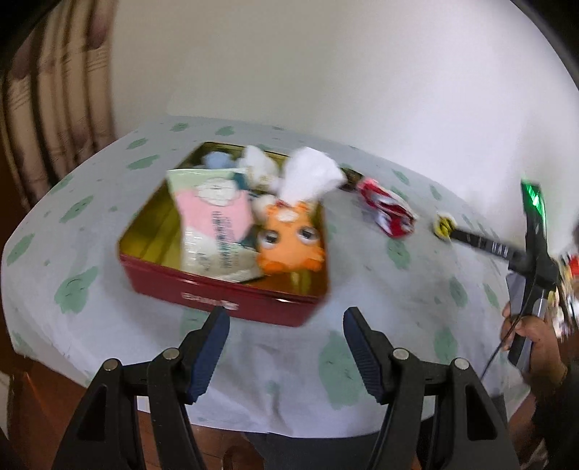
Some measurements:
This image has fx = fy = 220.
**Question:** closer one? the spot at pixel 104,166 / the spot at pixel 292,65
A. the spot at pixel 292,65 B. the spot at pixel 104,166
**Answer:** B.

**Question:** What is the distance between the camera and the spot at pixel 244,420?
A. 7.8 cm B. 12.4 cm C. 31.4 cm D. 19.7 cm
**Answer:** B.

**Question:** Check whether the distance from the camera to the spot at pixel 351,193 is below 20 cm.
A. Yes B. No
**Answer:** B.

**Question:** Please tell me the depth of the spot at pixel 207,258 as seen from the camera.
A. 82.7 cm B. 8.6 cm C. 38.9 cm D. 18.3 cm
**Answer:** D.

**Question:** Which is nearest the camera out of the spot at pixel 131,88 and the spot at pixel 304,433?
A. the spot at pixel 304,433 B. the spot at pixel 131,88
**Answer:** A.

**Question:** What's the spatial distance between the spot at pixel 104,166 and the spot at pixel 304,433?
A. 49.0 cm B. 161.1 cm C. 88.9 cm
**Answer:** A.

